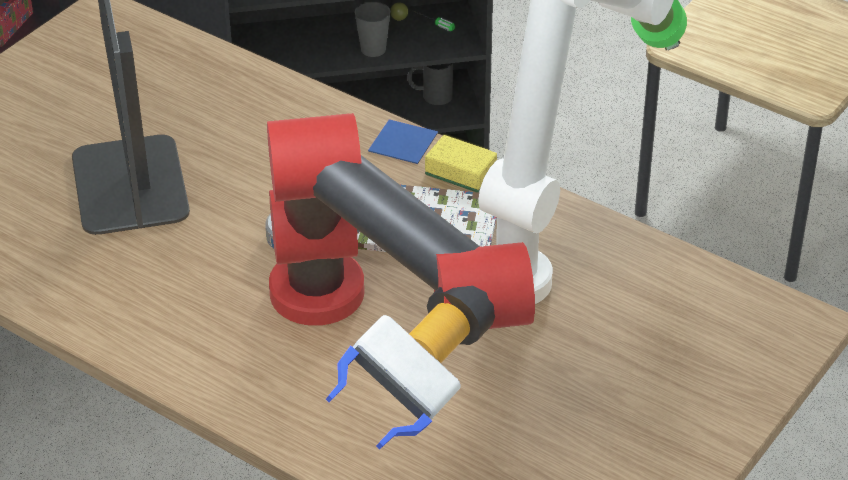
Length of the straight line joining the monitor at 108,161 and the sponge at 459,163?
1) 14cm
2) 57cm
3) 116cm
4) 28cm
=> 2
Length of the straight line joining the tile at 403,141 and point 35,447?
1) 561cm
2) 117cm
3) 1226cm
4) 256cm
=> 2
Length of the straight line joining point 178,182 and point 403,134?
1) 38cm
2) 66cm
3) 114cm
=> 1
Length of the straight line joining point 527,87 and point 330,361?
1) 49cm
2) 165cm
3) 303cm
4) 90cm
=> 1
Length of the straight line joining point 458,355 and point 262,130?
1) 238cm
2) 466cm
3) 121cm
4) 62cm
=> 4
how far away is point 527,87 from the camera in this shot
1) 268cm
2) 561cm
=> 1
